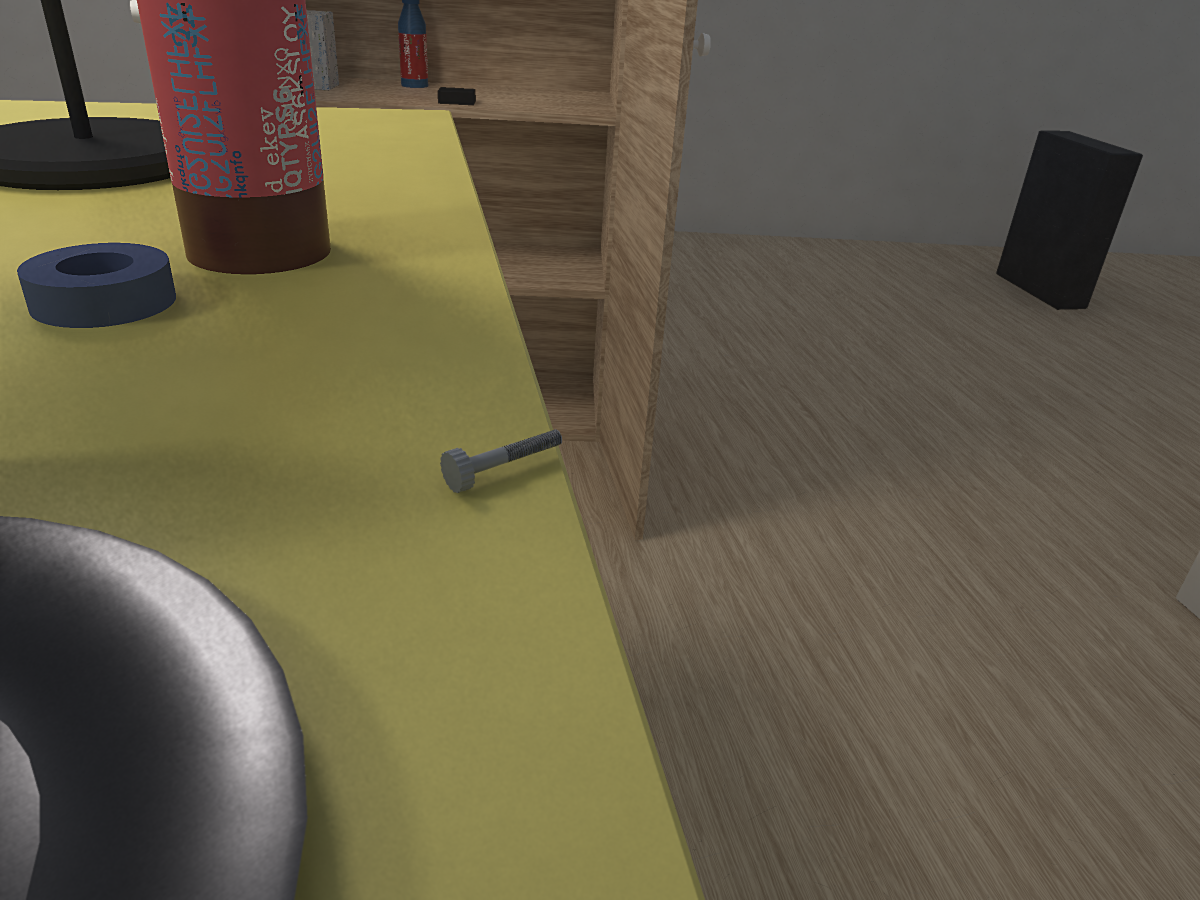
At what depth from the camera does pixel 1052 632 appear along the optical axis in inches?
53.22

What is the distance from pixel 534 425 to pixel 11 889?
212mm

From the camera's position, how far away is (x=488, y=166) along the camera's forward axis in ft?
5.71

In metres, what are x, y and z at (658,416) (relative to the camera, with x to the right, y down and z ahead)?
(0.127, -0.073, 1.885)

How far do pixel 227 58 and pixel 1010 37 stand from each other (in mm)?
3031

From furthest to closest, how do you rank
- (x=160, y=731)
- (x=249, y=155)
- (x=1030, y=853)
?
1. (x=1030, y=853)
2. (x=249, y=155)
3. (x=160, y=731)

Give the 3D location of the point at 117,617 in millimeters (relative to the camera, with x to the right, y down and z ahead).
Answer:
(-119, 41, 215)

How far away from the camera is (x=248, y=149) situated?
42.5 cm

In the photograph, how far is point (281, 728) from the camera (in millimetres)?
186

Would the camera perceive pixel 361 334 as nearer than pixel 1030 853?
Yes

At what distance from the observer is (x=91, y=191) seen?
0.57m

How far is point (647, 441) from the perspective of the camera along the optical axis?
1.39 metres

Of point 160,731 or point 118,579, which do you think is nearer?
point 160,731

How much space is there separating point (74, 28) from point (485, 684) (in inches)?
127.85

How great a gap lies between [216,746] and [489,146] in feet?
5.51

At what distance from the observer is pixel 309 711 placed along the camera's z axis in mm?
208

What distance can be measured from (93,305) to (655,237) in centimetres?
96.6

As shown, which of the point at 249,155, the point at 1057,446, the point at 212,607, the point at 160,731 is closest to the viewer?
the point at 160,731

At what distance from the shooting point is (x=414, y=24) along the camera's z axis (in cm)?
153.9

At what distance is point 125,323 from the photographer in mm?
393

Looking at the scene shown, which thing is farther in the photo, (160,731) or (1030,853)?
(1030,853)

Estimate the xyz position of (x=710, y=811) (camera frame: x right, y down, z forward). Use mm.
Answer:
(132, 432, 1039)

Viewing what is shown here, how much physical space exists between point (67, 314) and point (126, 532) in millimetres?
172
